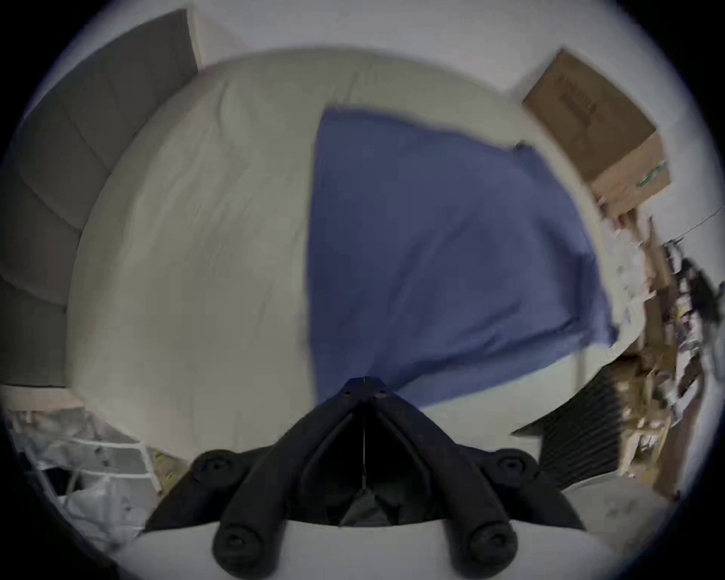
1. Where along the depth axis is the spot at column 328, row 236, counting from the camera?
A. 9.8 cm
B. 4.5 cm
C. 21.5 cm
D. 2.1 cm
C
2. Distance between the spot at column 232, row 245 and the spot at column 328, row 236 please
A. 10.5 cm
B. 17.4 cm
A
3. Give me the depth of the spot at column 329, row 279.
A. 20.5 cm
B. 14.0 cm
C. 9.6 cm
A
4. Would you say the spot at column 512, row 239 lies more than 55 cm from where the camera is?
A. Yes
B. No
B
